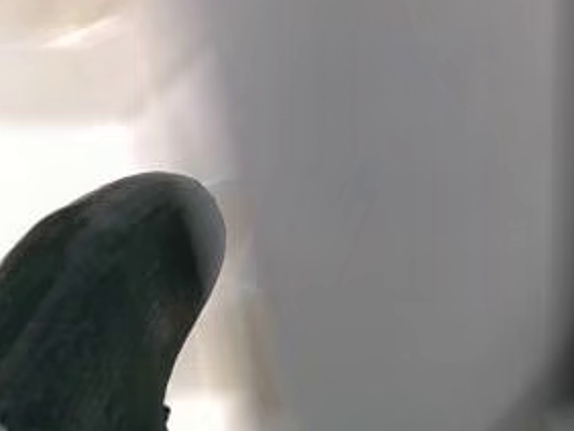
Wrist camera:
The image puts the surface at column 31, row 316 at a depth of 2.7 inches.
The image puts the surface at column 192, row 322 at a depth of 3.7 inches.
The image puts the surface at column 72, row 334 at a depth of 2.8 inches.
